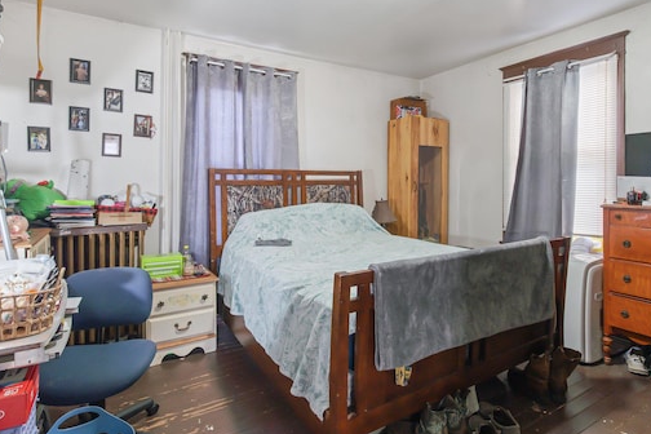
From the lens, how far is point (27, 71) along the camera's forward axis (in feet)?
8.50

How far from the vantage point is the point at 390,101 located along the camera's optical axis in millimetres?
4188

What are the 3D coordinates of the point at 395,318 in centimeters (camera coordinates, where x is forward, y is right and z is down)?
(150, 29, 41)

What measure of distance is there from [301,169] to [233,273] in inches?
55.0

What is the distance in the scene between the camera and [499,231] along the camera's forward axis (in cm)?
360

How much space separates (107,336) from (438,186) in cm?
335

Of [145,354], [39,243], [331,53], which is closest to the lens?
[145,354]

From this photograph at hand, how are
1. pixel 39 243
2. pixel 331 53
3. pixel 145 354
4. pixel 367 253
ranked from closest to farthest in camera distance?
pixel 145 354, pixel 39 243, pixel 367 253, pixel 331 53

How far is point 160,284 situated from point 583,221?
3.31 m

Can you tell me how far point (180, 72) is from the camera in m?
3.06

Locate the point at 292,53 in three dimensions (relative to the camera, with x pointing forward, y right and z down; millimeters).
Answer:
(3515, -323, -1624)

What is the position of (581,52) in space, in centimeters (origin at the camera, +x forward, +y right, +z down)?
(279, 207, -133)

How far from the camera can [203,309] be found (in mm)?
2721

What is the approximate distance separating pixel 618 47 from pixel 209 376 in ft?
12.2

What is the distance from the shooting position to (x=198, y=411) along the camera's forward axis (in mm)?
2007

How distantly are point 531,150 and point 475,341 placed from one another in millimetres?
2082

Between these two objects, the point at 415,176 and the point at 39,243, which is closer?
the point at 39,243

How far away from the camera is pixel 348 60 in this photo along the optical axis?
3691mm

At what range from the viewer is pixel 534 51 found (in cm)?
314

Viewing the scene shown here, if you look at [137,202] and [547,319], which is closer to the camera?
[547,319]

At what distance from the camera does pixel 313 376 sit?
154cm

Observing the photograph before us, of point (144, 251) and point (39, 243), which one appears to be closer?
point (39, 243)

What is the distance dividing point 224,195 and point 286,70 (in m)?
1.39
